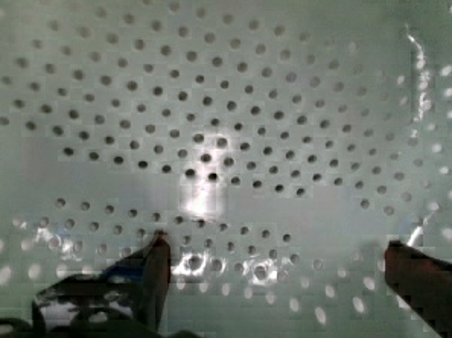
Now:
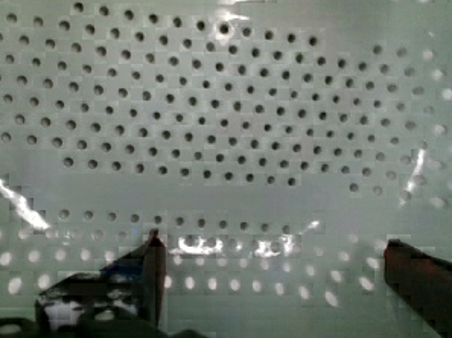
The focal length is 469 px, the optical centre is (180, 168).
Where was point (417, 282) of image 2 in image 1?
on the gripper
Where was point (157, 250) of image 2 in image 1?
on the gripper
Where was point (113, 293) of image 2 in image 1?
on the gripper
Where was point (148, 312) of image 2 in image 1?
on the gripper
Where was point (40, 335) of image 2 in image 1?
on the gripper
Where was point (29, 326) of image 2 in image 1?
on the gripper
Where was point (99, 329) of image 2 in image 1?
on the gripper
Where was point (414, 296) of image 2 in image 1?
on the gripper
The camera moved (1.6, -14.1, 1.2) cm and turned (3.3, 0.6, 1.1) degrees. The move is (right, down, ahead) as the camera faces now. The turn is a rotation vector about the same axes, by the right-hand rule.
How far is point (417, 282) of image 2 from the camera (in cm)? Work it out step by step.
Same point in image 1: it moves with the camera, so can't triangulate
Depth by eye ≈ 15.2 cm
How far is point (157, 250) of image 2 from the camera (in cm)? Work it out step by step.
Same point in image 1: it moves with the camera, so can't triangulate
Depth by eye ≈ 15.2 cm
